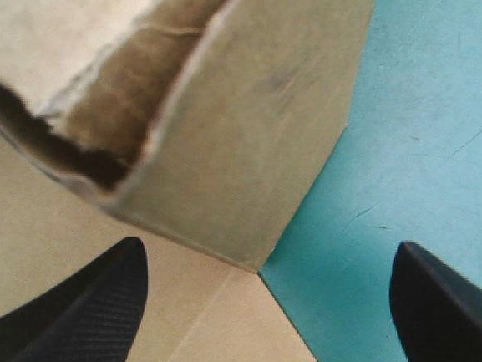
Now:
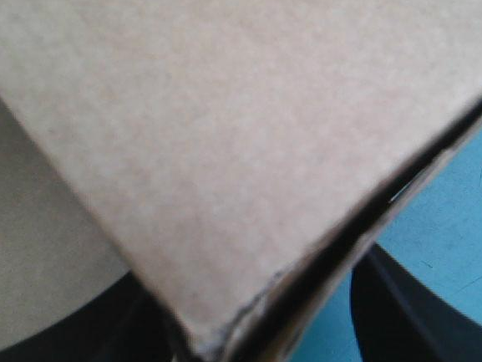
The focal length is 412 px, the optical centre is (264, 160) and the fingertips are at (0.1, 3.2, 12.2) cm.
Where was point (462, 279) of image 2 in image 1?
[452, 145]
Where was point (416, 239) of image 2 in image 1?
[401, 116]
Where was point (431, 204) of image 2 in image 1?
[411, 79]
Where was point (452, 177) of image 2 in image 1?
[429, 48]
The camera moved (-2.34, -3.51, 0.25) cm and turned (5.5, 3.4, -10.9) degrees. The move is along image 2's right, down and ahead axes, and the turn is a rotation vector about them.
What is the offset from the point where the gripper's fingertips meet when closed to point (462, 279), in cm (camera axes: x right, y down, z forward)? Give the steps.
Same point in image 1: (452, 145)
Lens distortion: small
Without the rotation = (452, 145) rotated by (-5.5, -3.4, 10.9) degrees = (420, 217)
Parallax in y = 217 − 279 = -62 px
Pixels from centre = 217 − 160 = 57 px
Depth = (focal length × move down − pixels from centre × move ahead) / parallax = (412 × (-3.51) − 57 × 0.25) / (-62) = (-1446.12 − 14.25) / (-62) = -1460.37 / (-62) = 23.6 cm
Right of the camera = (x − centre x) × depth / focal length = (462 − 264) × 23.6 / 412 = 11.3 cm
Down from the camera = (y − centre y) × depth / focal length = (279 − 160) × 23.6 / 412 = 6.8 cm
Offset = (right, down, depth) − fingertips = (11.3, 6.8, 23.6) − (0.1, 3.2, 12.2) = (11.2, 3.6, 11.4) cm
Between the fingers? no
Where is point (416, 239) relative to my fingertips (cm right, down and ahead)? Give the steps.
Same point in image 1: (401, 116)
Lens distortion: small
Without the rotation = (401, 116) rotated by (-5.5, -3.4, 10.9) degrees = (376, 180)
Parallax in y = 180 − 239 = -59 px
Pixels from centre = 180 − 160 = 20 px
Depth = (focal length × move down − pixels from centre × move ahead) / parallax = (412 × (-3.51) − 20 × 0.25) / (-59) = (-1446.12 − 5) / (-59) = -1451.12 / (-59) = 24.6 cm
Right of the camera = (x − centre x) × depth / focal length = (416 − 264) × 24.6 / 412 = 9.1 cm
Down from the camera = (y − centre y) × depth / focal length = (239 − 160) × 24.6 / 412 = 4.7 cm
Offset = (right, down, depth) − fingertips = (9.1, 4.7, 24.6) − (0.1, 3.2, 12.2) = (9.0, 1.5, 12.4) cm
Between the fingers? no
